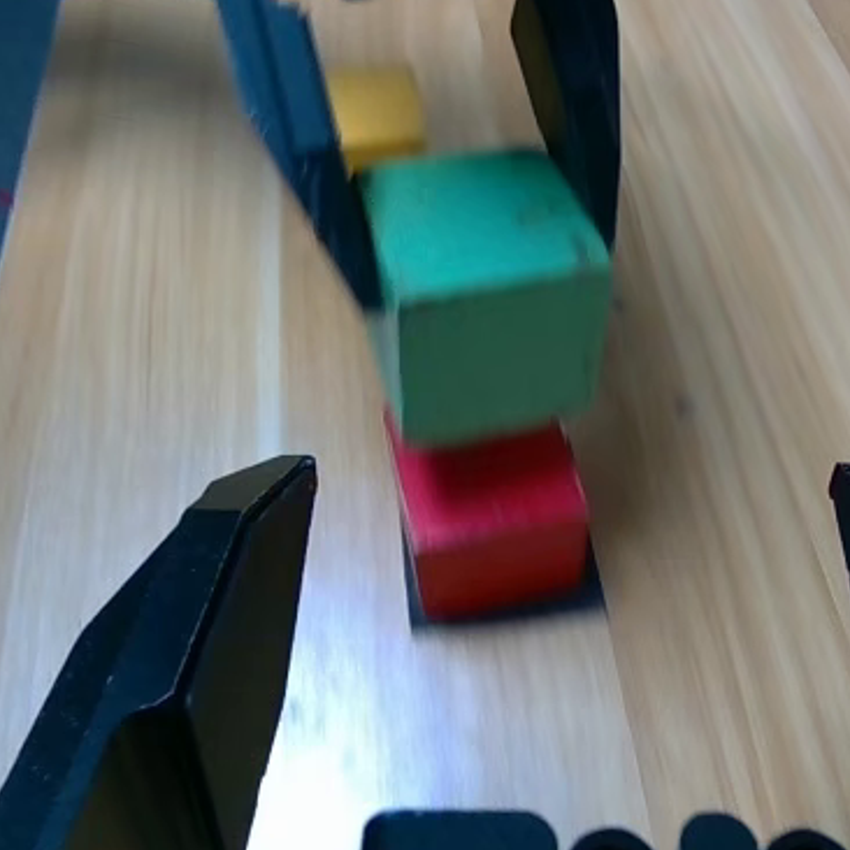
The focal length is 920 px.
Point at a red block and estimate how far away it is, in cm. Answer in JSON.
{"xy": [493, 507], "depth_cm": 19.7}
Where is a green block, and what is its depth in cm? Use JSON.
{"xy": [493, 261], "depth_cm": 16.7}
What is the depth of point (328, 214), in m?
0.167
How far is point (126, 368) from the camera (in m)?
0.255
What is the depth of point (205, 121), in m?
0.306
